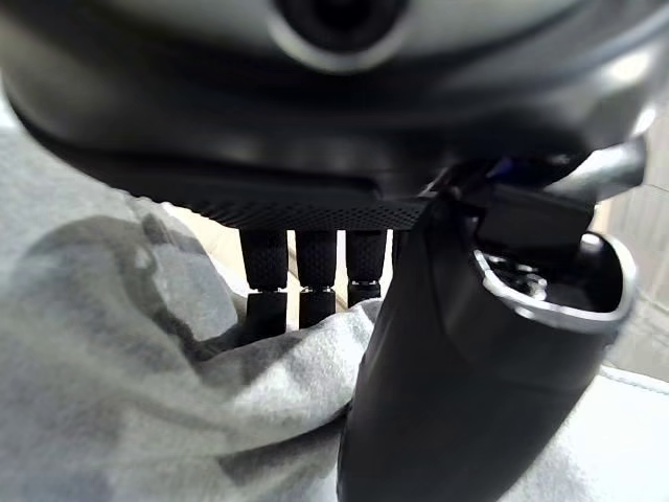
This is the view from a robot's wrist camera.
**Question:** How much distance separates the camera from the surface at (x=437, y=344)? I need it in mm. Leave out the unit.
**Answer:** 68

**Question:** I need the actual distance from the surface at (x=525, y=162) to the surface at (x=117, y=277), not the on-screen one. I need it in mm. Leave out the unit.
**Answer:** 140

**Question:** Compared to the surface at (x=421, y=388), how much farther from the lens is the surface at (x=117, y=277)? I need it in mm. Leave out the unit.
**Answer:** 50

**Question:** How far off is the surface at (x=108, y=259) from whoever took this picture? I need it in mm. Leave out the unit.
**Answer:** 125

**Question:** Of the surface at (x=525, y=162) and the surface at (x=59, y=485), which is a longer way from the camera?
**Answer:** surface at (x=59, y=485)

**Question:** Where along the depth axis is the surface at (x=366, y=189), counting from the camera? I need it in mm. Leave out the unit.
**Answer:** 69

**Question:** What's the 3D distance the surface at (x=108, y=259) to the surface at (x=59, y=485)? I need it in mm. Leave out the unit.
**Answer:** 76

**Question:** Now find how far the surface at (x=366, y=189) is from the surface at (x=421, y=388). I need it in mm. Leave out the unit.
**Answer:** 47

